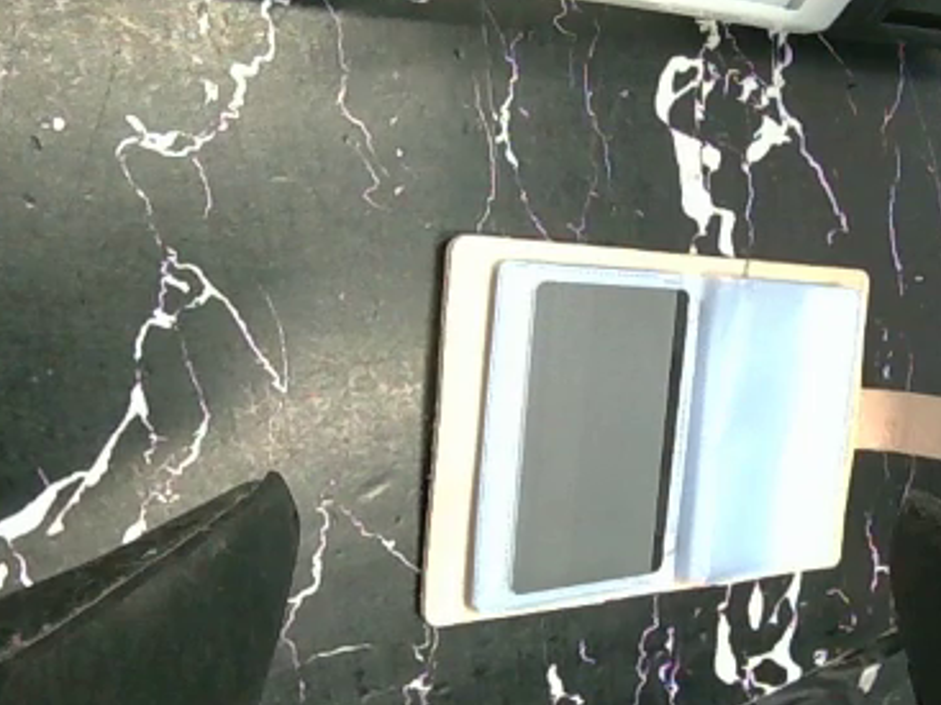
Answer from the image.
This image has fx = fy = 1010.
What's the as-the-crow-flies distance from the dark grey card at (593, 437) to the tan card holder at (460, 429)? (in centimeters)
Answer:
4.0
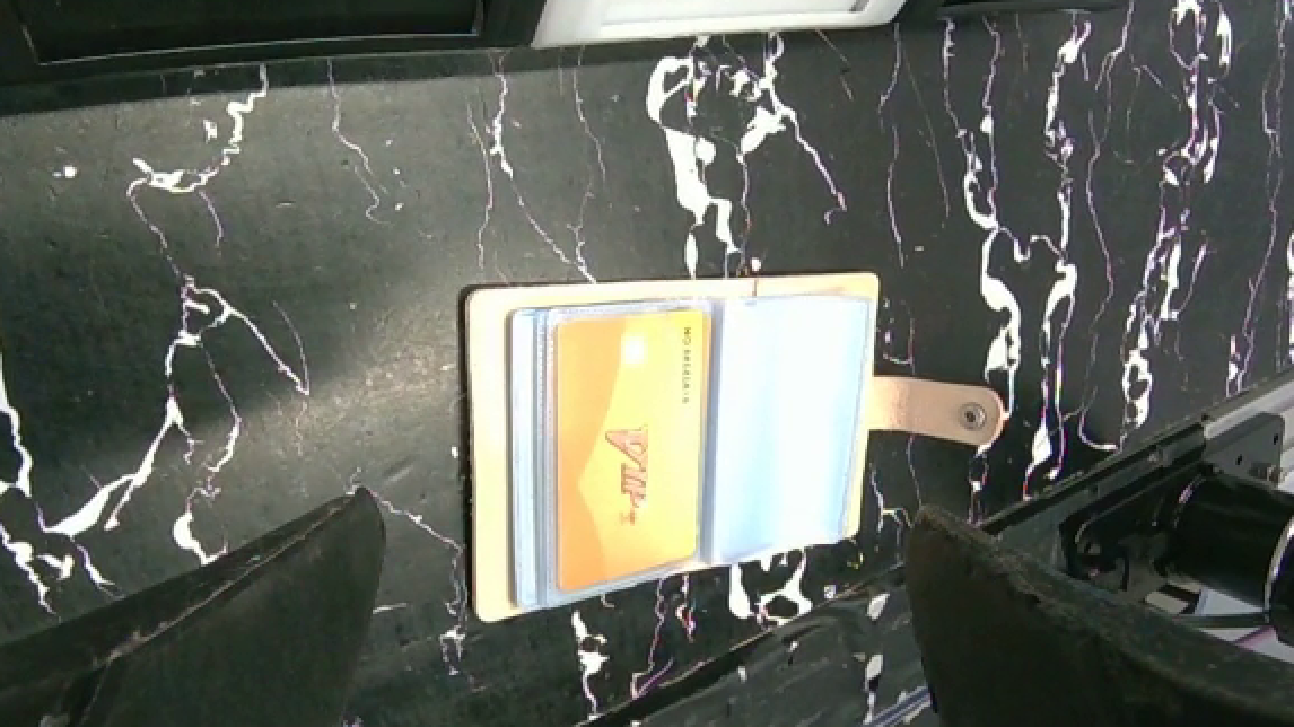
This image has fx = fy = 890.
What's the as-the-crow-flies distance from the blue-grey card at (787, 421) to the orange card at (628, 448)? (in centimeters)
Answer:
6.4
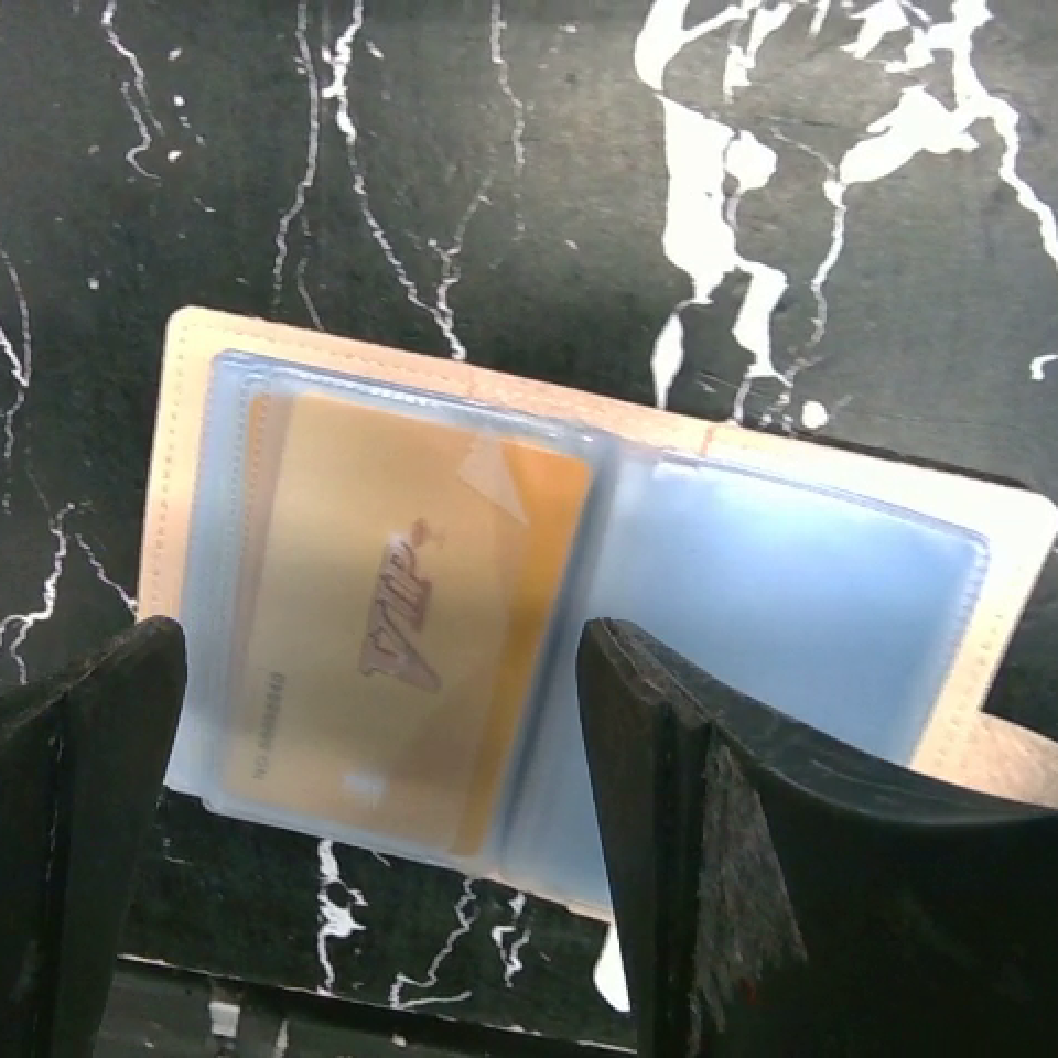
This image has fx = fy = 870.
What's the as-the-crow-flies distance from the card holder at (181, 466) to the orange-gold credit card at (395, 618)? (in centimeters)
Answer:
5.2
